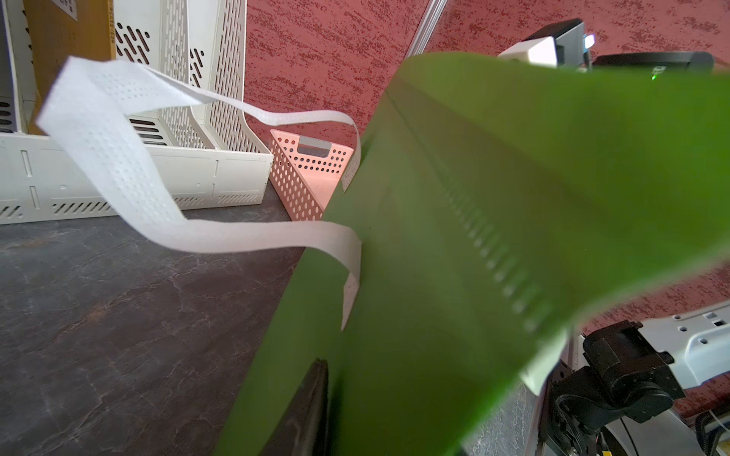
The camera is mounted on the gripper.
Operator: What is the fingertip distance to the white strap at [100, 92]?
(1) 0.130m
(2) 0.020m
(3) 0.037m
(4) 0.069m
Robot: 1
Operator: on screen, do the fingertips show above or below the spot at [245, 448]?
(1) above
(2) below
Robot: 1
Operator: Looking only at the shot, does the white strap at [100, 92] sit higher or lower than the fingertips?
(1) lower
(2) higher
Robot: 2
